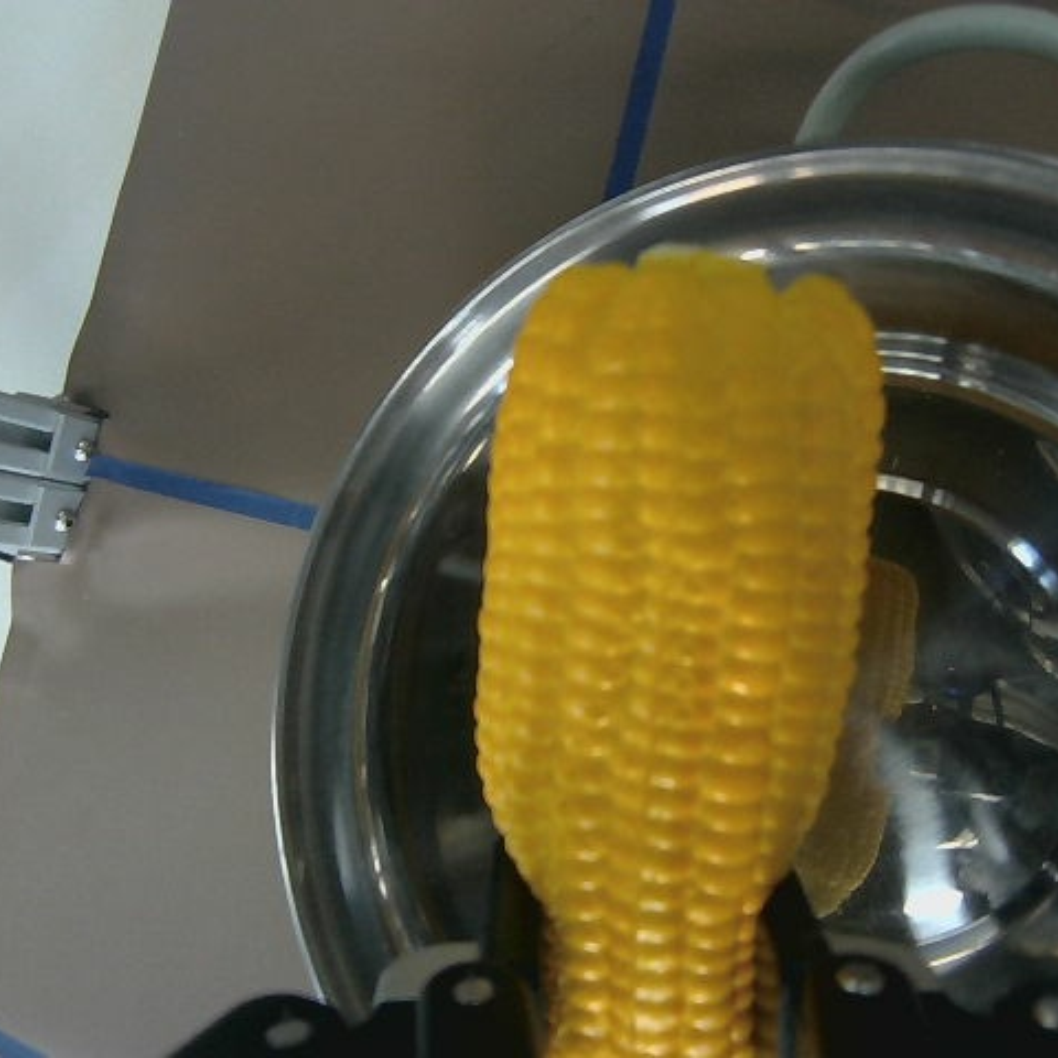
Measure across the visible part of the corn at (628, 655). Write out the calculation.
Actual size ≈ 5.2 cm
Edge pixels: (481, 643), (852, 674)
Size in the image = √((852 - 481)² + (674 - 643)²) = 372 px
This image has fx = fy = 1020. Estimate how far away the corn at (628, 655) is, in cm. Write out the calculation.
Distance = focal length · actual size / size in the image = 1020 · 5.2 / 372 = 14.3 cm
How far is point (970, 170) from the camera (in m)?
0.208
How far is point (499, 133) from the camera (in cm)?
39.7
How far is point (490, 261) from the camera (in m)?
0.391
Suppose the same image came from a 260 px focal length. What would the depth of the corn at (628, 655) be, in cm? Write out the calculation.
Distance = focal length · actual size / size in the image = 260 · 5.2 / 372 = 3.6 cm
